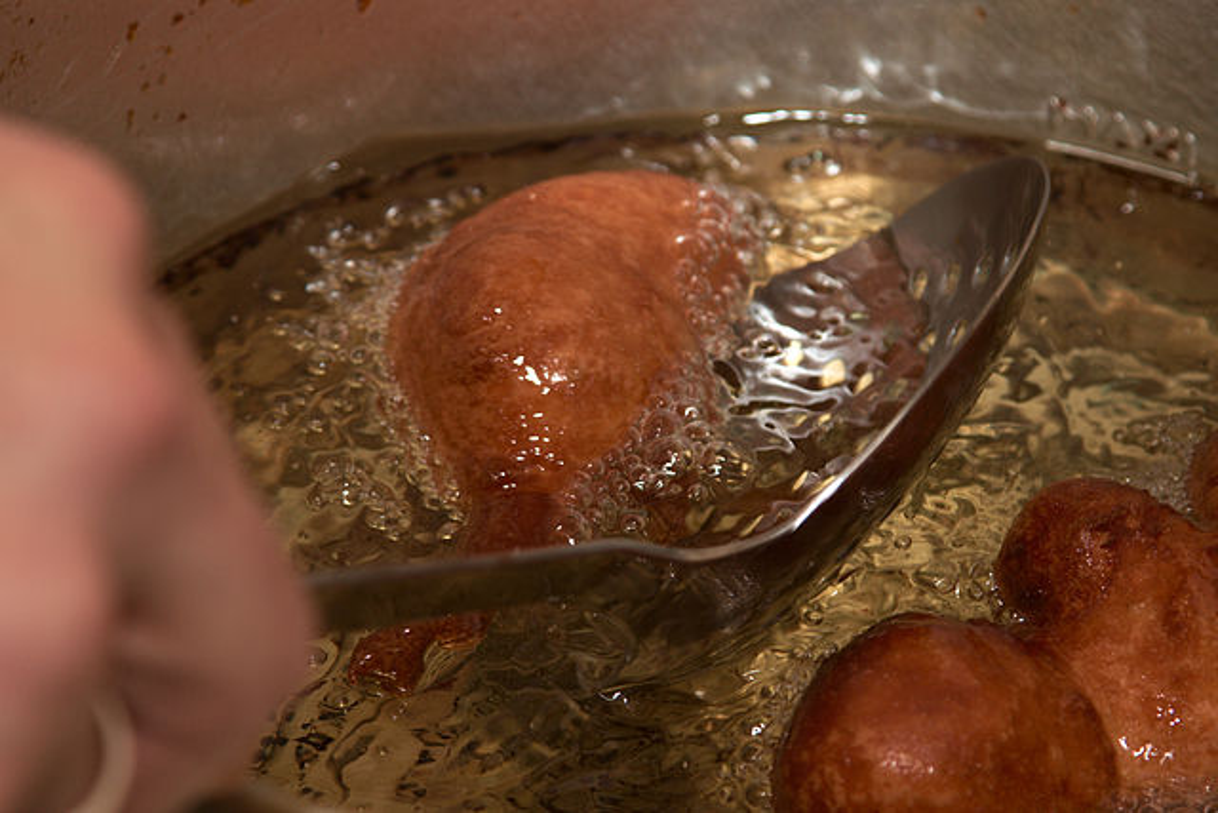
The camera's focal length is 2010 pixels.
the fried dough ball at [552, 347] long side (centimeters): 12.0
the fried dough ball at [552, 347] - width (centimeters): 6.6
